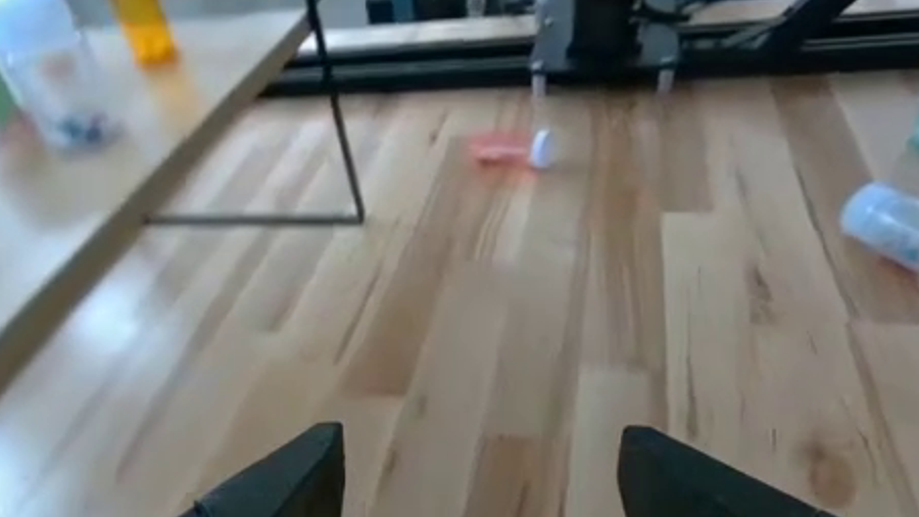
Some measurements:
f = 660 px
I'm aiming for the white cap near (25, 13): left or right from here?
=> left
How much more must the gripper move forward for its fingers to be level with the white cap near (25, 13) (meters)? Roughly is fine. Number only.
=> 0.19
